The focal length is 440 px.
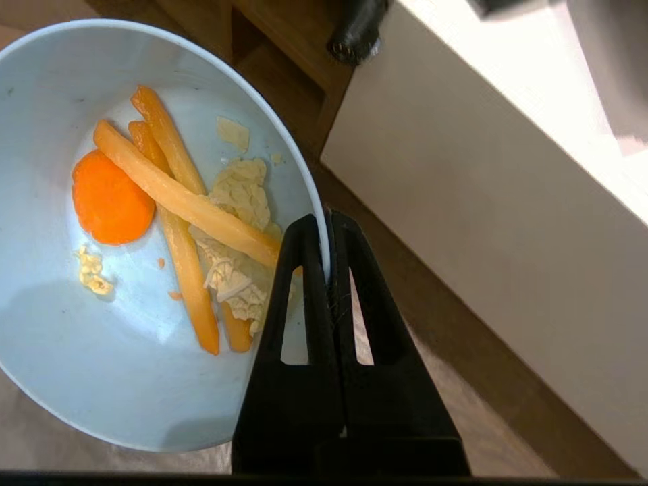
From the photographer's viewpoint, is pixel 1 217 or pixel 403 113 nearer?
pixel 1 217

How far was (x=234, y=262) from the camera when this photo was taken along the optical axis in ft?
0.491

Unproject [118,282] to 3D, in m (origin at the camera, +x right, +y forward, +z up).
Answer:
(-0.077, 0.158, -0.015)

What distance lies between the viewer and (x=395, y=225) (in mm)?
610

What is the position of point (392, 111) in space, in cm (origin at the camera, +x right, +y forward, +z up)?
(6.6, 44.4, 13.1)

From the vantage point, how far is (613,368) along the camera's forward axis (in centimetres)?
48.6

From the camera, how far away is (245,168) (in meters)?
0.149

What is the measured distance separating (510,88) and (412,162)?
0.485 ft

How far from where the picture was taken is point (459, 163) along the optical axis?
1.418ft

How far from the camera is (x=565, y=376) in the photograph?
564 millimetres

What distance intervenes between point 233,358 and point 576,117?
32.4 centimetres

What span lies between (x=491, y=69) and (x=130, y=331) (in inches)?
12.54

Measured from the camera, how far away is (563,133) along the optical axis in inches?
13.55

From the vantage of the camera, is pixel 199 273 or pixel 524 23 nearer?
pixel 199 273

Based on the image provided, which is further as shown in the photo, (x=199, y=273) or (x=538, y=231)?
(x=538, y=231)

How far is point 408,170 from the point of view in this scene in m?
0.499

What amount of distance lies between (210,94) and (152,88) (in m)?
0.020
